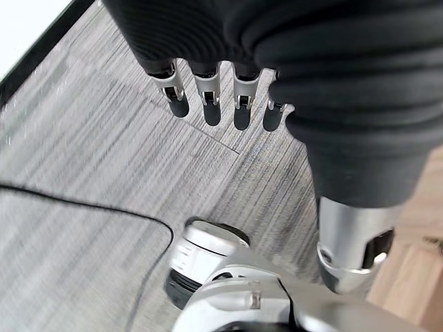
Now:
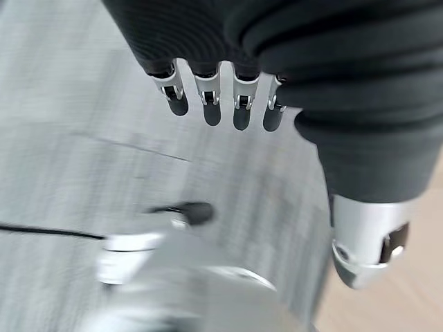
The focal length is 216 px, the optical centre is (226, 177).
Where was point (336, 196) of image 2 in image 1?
on the gripper
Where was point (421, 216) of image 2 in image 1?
out of view
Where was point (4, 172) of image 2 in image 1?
[94, 117]
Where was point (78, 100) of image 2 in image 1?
hidden
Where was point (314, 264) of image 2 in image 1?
hidden
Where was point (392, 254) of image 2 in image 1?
on the gripper
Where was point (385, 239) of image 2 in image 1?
on the gripper
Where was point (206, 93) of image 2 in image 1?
on the gripper
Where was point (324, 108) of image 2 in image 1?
on the gripper
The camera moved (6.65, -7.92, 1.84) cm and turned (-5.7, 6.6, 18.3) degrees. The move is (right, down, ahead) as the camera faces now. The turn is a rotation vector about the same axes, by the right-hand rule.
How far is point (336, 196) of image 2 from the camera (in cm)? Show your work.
Match in image 1: it moves with the camera, so can't triangulate
Depth by eye ~ 6.9 cm
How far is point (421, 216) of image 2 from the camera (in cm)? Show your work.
Match in image 1: out of view, so can't triangulate
Depth by eye ~ 40.3 cm
